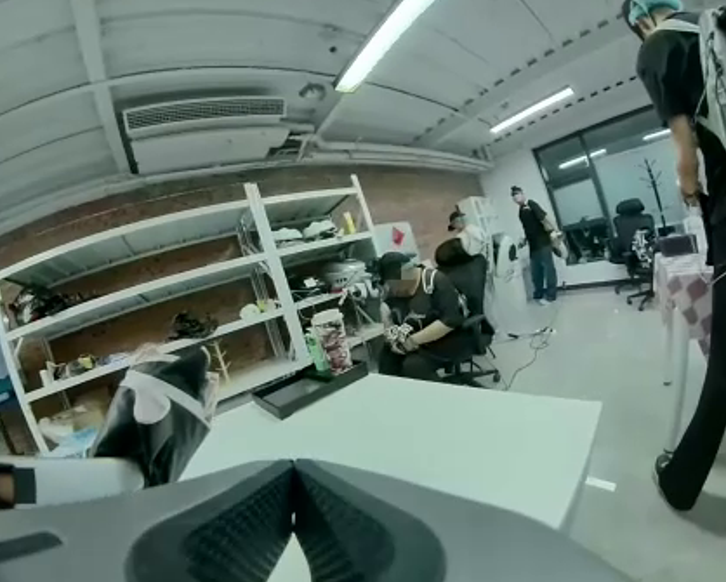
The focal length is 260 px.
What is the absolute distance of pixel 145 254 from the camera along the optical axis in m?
1.748

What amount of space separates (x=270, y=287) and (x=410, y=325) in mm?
1403

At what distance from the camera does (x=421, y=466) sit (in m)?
0.322

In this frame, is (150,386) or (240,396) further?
(240,396)

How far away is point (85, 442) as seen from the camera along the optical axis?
89.0 cm

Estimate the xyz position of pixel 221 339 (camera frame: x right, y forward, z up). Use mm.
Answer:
(-1248, 2061, -412)

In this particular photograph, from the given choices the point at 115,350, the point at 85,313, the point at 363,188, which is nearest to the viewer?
the point at 85,313

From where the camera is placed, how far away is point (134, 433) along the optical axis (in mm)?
103

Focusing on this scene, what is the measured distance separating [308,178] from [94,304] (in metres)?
2.467

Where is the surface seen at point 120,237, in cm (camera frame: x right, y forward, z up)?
(-153.8, 126.4, 42.8)

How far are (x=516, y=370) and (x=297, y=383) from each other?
214.0cm

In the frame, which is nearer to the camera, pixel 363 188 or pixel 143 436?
pixel 143 436

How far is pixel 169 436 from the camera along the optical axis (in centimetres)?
11.6

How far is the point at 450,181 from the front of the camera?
4530 millimetres

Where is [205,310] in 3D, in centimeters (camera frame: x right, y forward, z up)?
(-137.0, 202.5, -13.6)

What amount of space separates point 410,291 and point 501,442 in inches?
54.17

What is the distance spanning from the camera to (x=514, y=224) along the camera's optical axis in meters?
4.825

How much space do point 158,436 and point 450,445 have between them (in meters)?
0.385

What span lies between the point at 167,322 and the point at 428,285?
206.2cm

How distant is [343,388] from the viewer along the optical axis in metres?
0.687

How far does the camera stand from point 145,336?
167.8 cm

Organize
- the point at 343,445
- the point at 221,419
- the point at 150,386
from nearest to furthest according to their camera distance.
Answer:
1. the point at 150,386
2. the point at 343,445
3. the point at 221,419

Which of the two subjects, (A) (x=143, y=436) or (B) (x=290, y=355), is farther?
(B) (x=290, y=355)
